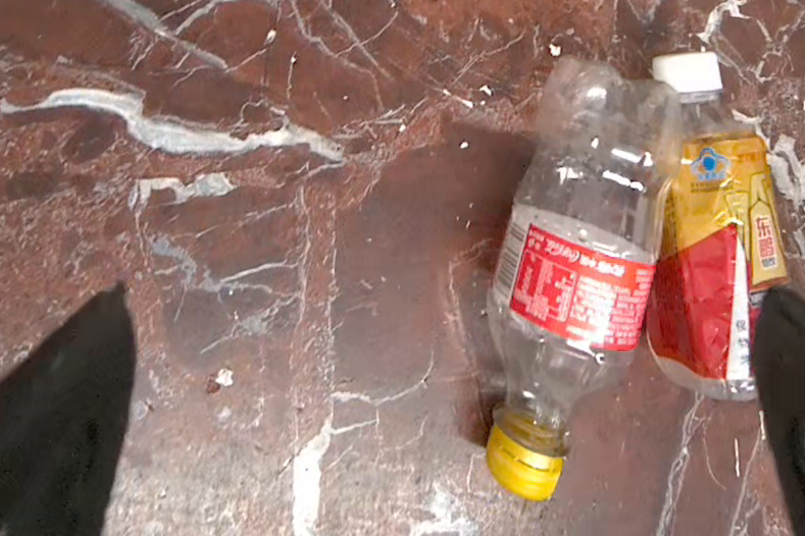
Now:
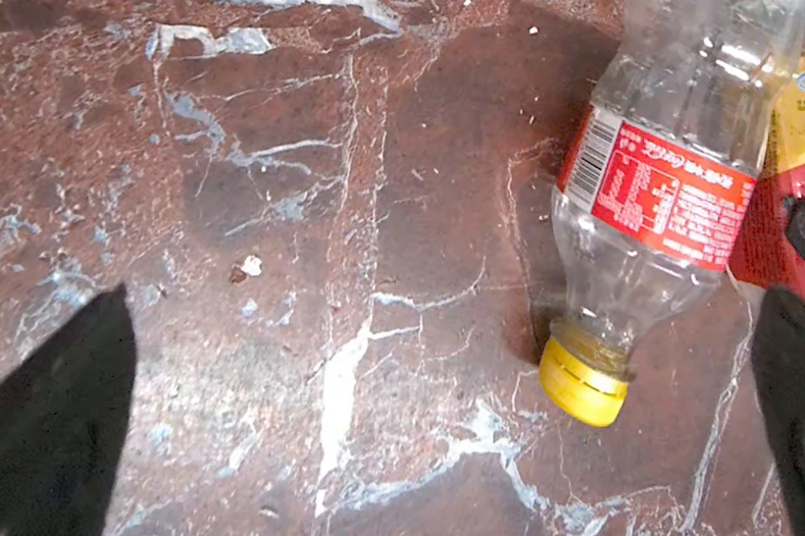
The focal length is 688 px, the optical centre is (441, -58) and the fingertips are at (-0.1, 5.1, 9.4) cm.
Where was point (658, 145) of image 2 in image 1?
[557, 242]
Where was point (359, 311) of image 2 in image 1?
[321, 410]
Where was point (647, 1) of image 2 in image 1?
[549, 113]
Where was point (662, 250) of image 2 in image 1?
[566, 335]
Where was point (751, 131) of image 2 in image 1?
[639, 223]
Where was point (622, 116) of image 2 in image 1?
[531, 218]
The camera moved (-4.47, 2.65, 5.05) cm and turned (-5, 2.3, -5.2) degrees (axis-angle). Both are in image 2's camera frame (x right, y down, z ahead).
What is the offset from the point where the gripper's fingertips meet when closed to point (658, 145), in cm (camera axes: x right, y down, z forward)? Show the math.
In image 1: (557, 242)
Lens distortion: small
Without the rotation = (557, 242) rotated by (5, -2.3, 5.2) degrees = (502, 179)
Parallax in x = 502 - 658 = -156 px
Pixels from centre = 502 - 441 = 61 px
Depth = (focal length * move right - pixels from centre * move ahead) / parallax = (688 * (-4.47) - 61 * 5.05) / (-156) = (-3075.36 - 308.05) / (-156) = -3383.41 / (-156) = 21.7 cm
Right of the camera: about 6.8 cm
Down from the camera: about 6.0 cm
From the fingertips = (right, down, depth) - fingertips = (6.8, 6.0, 21.7) - (-0.1, 5.1, 9.4) = (6.9, 0.9, 12.3) cm
Would closing now pinch that exact spot? no
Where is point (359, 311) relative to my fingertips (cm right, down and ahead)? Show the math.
In image 1: (321, 410)
Lens distortion: small
Without the rotation = (321, 410) rotated by (5, -2.3, 5.2) degrees = (262, 317)
Parallax in x = 262 - 359 = -97 px
Pixels from centre = 262 - 441 = -179 px
Depth = (focal length * move right - pixels from centre * move ahead) / parallax = (688 * (-4.47) - (-179) * 5.05) / (-97) = (-3075.36 - (-903.95)) / (-97) = -2171.41 / (-97) = 22.4 cm
Right of the camera: about -2.7 cm
Down from the camera: about 11.2 cm
From the fingertips = (right, down, depth) - fingertips = (-2.7, 11.2, 22.4) - (-0.1, 5.1, 9.4) = (-2.6, 6.1, 13.0) cm
Would closing now pinch that exact spot? no
